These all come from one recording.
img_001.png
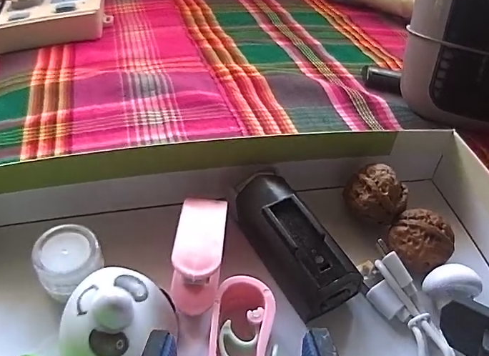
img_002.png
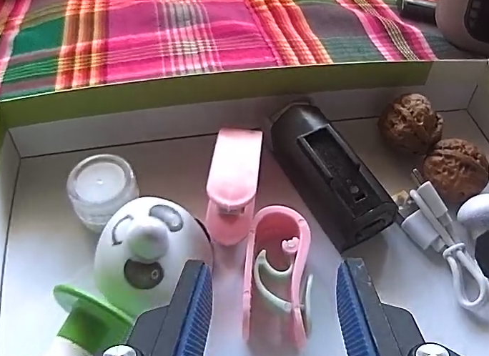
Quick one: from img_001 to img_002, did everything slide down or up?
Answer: up
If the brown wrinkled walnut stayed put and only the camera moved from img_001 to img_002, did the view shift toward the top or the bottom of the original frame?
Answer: the bottom
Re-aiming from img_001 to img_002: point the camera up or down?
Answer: down
